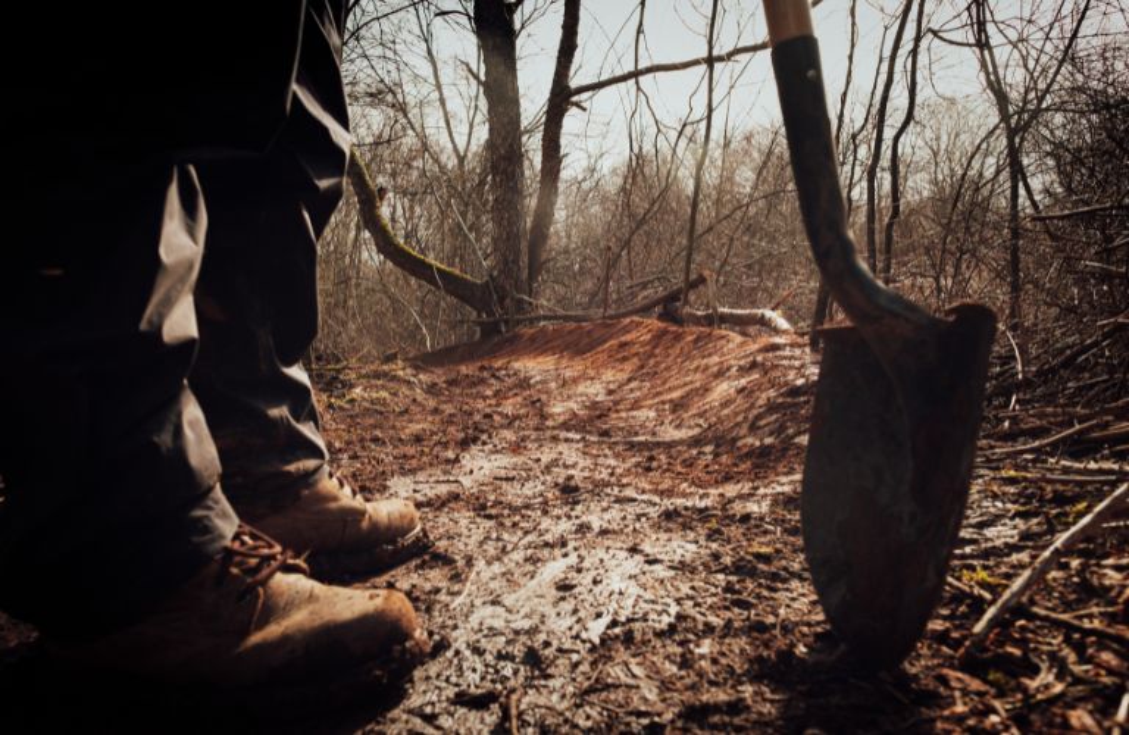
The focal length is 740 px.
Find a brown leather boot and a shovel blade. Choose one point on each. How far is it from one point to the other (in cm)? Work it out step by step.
Brown leather boot: at (260, 626), depth ≈ 65.7 cm
Shovel blade: at (890, 478), depth ≈ 63.2 cm
Gap across the image ≈ 56.3 cm
Depth gap = 65.7 - 63.2 = 2.5 cm
Distance = √(gap across the image² + depth gap²) = √(56.3² + 2.5²) = 56.4 cm
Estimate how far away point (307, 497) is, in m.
0.87
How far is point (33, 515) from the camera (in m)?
0.57
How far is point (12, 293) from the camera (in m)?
0.56
